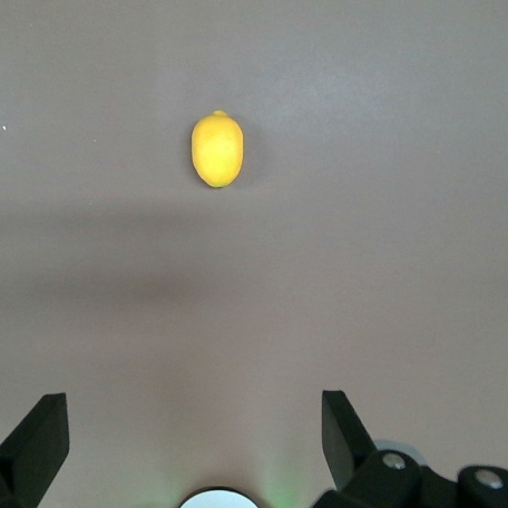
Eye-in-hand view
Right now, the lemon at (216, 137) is 38 cm from the gripper tips.
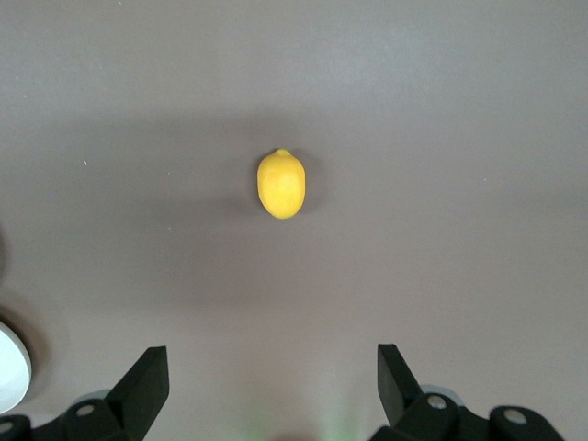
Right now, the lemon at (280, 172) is 31 cm from the gripper tips.
